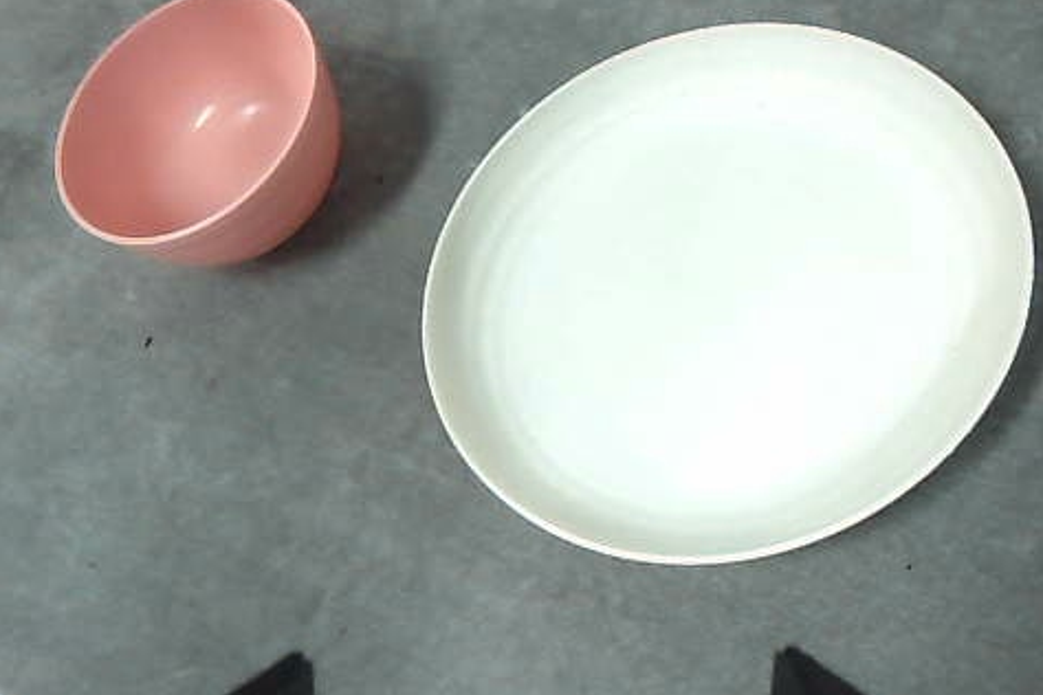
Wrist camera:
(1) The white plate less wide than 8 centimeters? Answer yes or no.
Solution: No.
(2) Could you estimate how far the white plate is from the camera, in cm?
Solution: 35.1 centimeters.
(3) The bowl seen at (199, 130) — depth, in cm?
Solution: 44.8 centimeters.
